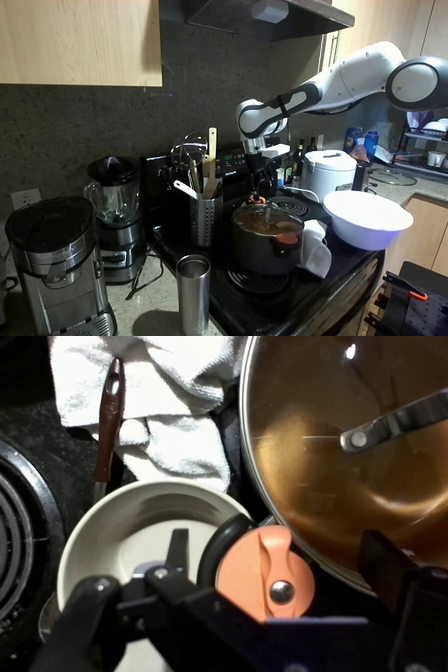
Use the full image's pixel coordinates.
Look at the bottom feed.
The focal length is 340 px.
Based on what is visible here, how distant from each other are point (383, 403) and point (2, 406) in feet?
1.097

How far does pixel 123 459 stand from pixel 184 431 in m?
0.067

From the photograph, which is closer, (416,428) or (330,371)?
(416,428)

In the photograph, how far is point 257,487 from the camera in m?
0.222

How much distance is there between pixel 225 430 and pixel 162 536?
0.111 metres

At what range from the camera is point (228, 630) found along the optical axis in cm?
8.4

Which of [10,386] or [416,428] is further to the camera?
[10,386]

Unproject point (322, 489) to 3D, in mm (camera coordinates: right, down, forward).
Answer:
(84, -13, 297)

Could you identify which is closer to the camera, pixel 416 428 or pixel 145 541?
pixel 416 428

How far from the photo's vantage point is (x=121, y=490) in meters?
0.231

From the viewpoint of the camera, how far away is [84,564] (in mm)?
252

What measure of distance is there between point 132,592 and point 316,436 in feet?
0.748

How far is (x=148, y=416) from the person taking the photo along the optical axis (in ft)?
0.898

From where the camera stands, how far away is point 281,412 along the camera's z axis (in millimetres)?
281

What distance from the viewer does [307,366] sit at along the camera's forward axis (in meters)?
0.284

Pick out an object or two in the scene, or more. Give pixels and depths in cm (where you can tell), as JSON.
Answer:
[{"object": "glass lid", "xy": [305, 476]}, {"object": "metal lid handle", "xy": [428, 410], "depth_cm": 17.2}, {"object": "brown utensil handle", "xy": [111, 420], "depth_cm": 27.2}]

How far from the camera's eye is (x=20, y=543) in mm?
294

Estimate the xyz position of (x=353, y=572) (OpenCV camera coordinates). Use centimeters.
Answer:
(8.4, 4.4, 22.6)
